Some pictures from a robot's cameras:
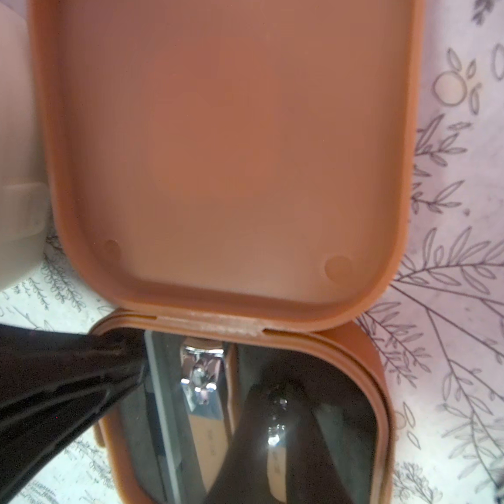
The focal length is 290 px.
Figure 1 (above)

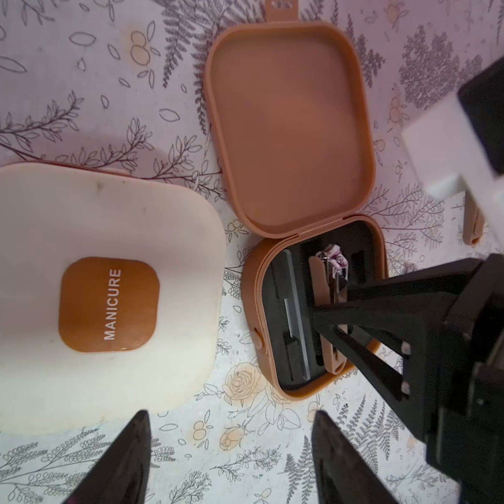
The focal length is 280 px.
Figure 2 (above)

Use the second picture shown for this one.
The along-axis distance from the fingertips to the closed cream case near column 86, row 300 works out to 3.5 cm.
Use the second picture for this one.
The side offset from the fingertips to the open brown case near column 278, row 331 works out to 2.7 cm right.
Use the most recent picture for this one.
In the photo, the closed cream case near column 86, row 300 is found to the left of the gripper.
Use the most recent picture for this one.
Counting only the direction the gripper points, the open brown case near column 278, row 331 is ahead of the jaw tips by 7.5 cm.
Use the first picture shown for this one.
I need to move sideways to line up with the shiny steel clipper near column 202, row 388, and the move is 2.4 cm left.
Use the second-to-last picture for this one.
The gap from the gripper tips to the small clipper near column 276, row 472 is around 3.4 cm.
